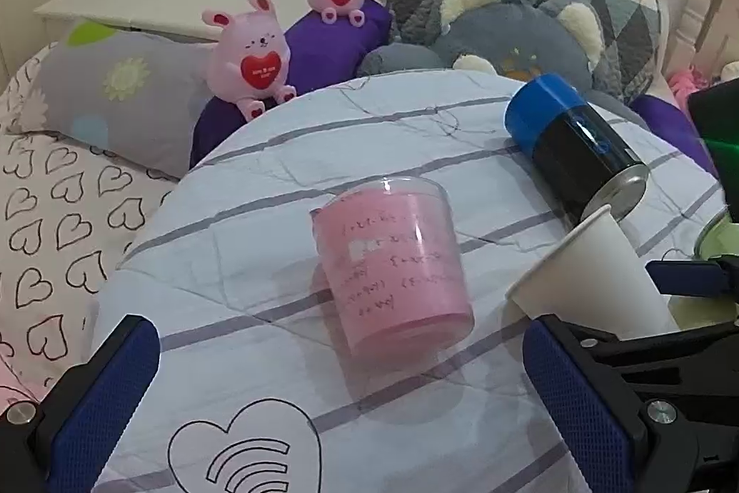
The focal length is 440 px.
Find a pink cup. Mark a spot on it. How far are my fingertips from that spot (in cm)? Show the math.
Where the fingertips would meet: at (336, 306), depth ~ 13.1 cm
Pink cup: at (385, 238), depth ~ 18.1 cm
Forward = object depth - fingertip depth = 18.1 - 13.1 = 5.0 cm
Right of the fingertips ~ 2.0 cm
Down from the fingertips ~ -1.5 cm
Straight-line distance = sqrt(forward**2 + right**2 + down**2) = sqrt(5.0**2 + 2.0**2 + (-1.5)**2) = 5.6 cm
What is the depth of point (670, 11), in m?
0.86
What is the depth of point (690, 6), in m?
0.81
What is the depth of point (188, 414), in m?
0.16
